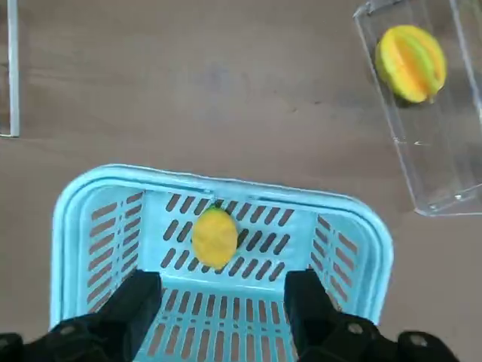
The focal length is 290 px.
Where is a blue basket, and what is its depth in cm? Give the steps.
Pixel: (226, 185)
Edges: (51, 252), (384, 298)
Size in the image = sqrt((384 - 51)^2 + (298 - 252)^2) = 336 px
True size ≈ 32.3 cm
Distance = focal length * true size / size in the image = 290 * 32.3 / 336 = 27.9 cm
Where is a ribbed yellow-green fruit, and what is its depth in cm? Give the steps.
Pixel: (410, 62)
Edges: (383, 34), (439, 90)
Size in the image = sqrt((439 - 383)^2 + (90 - 34)^2) = 79 px
True size ≈ 10.0 cm
Distance = focal length * true size / size in the image = 290 * 10.0 / 79 = 36.7 cm
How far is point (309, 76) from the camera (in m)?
0.418
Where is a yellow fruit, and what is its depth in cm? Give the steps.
Pixel: (215, 237)
Edges: (214, 207), (214, 268)
Size in the image = 268 - 207 = 61 px
True size ≈ 8.5 cm
Distance = focal length * true size / size in the image = 290 * 8.5 / 61 = 40.4 cm
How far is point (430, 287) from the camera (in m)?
0.473
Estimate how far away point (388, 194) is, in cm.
44.7
